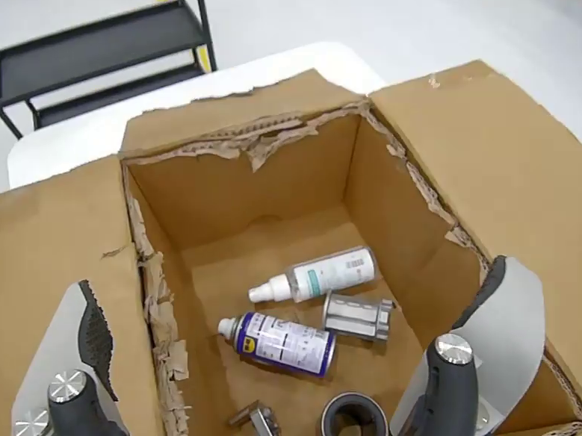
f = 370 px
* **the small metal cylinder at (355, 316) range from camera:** 35.6 cm
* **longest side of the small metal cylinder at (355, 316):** 6.6 cm
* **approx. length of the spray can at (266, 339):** 11.7 cm
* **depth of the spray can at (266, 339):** 34.1 cm
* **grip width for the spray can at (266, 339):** 4.1 cm
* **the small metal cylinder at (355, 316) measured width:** 3.6 cm
